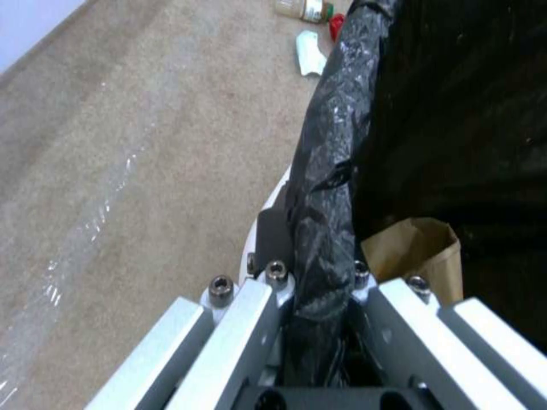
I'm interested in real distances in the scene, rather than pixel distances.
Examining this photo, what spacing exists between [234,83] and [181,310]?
0.612m

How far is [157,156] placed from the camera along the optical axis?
0.524 metres

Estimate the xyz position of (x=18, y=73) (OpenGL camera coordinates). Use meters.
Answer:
(-0.492, 0.190, -0.531)

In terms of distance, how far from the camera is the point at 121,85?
22.62 inches

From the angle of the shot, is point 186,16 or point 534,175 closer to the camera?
point 534,175

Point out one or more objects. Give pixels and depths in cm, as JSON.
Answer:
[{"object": "brown paper bag", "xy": [419, 251], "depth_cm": 25.5}]

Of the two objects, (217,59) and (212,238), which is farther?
(217,59)

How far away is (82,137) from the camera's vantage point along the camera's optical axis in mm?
506

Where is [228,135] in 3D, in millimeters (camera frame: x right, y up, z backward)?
(-93, 108, -580)

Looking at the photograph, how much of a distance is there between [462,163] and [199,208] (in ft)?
1.311

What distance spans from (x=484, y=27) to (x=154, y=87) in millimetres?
580

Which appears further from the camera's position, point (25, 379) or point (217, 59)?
point (217, 59)

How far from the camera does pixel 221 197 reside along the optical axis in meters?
0.518

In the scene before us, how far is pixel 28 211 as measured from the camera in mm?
434

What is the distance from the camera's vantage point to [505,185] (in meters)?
0.207

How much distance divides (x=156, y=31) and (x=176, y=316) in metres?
0.720

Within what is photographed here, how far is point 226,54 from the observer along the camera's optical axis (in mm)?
681

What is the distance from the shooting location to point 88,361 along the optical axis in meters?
0.372
